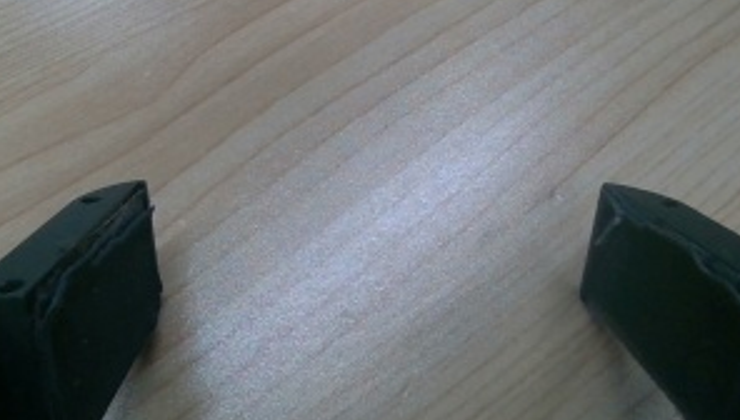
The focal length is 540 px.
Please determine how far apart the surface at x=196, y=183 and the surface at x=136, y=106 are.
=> I get 2.5 cm.
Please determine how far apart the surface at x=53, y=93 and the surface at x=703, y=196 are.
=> I get 14.5 cm.
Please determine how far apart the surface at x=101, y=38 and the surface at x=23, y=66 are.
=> I get 1.9 cm.
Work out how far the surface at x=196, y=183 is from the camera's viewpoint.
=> It's 11.2 cm away.
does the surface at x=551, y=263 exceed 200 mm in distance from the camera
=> No
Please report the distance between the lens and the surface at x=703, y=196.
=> The surface at x=703, y=196 sits about 12.0 cm away.
